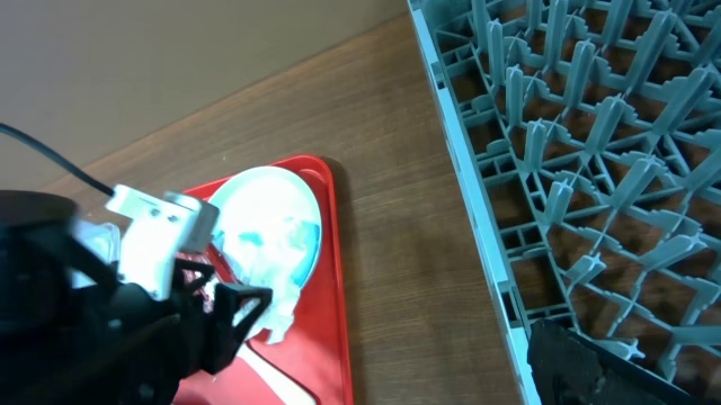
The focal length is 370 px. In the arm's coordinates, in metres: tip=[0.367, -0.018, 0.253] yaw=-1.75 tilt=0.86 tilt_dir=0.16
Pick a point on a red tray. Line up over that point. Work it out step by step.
Red tray: at (311, 356)
Spot straight below the gripper: (462, 340)
Offset right in the picture ≈ -0.151 m
Offset up in the picture ≈ -0.016 m
Picture right, in the arm's axes = (cos(yaw), sin(yaw)) = (cos(-1.75), sin(-1.75)) = (-0.178, -0.984)
Picture up, in the arm's axes = (-sin(yaw), cos(yaw)) = (0.984, -0.178)
Move = offset right × picture right + offset up × picture up = -0.151 × (-0.178, -0.984) + (-0.016) × (0.984, -0.178) = (0.011, 0.151) m
Goal = tip + move = (0.367, -0.018) + (0.011, 0.151) = (0.378, 0.133) m
Distance to move = √(0.011² + 0.151²) = 0.151 m
Lined up before the move (within 0.02 m)? 0.151 ≥ 0.02, so no
